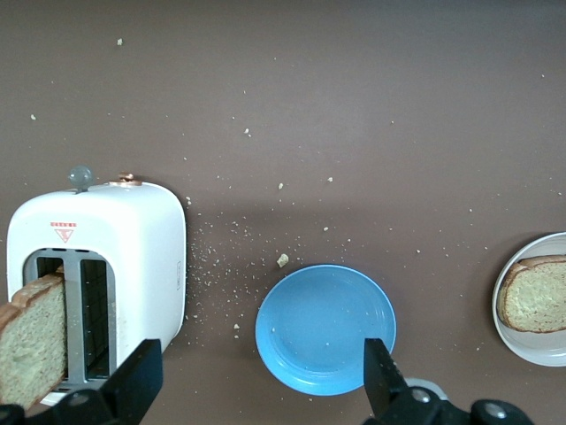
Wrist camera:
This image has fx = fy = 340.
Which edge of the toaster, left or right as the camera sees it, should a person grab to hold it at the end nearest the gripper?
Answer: Right
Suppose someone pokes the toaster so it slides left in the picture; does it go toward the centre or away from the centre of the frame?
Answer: Away from the centre
